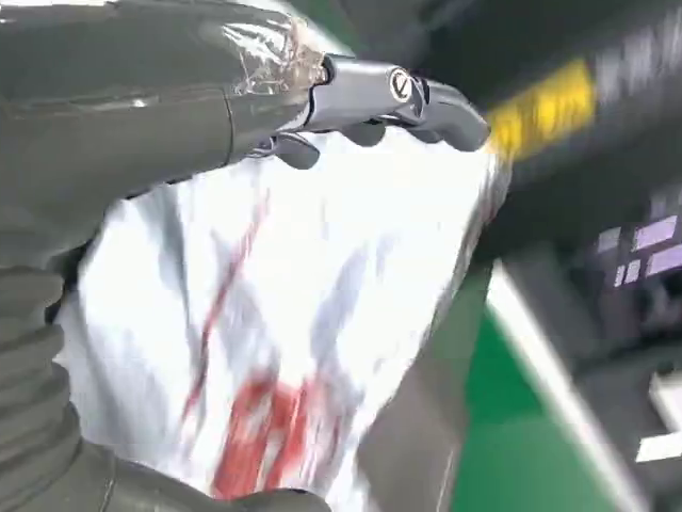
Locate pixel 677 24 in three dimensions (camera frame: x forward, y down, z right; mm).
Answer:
(200, -108, 157)

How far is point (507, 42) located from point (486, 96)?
29 millimetres

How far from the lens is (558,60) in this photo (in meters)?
0.23

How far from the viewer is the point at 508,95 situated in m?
0.24

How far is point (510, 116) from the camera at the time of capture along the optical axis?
24.7cm

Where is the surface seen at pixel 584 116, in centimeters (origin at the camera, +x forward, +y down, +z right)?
(23.1, -7.4, 12.9)

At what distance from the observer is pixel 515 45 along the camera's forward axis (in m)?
0.23

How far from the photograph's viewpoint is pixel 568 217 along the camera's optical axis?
0.26m

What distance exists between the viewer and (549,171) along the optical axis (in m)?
0.25

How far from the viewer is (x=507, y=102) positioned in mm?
245

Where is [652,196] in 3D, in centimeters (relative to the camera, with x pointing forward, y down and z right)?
(23.3, -3.2, 16.9)

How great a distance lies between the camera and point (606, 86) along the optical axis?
22.2 cm

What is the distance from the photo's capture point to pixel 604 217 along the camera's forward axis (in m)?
0.25
